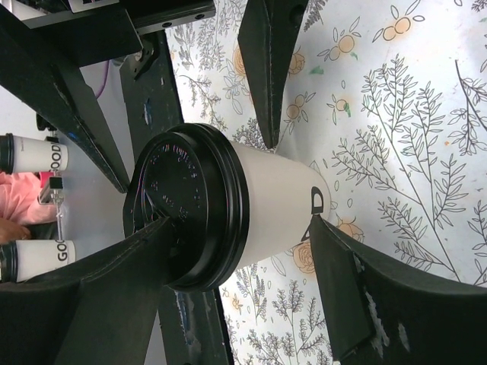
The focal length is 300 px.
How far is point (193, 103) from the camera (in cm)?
33.8
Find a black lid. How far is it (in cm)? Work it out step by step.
Pixel: (7, 151)
Endpoints: (7, 133), (7, 172)
Apparent span = 172 - 133 = 39 px
Actual span: about 8.3 cm
Distance = focal length * actual span / apparent span = 300 * 8.3 / 39 = 63.8 cm
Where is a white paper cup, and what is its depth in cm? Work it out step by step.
Pixel: (23, 155)
Endpoints: (34, 139), (34, 171)
Apparent span = 171 - 139 = 32 px
Actual span: about 7.0 cm
Distance = focal length * actual span / apparent span = 300 * 7.0 / 32 = 65.6 cm
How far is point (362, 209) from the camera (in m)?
0.200
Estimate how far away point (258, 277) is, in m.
0.265
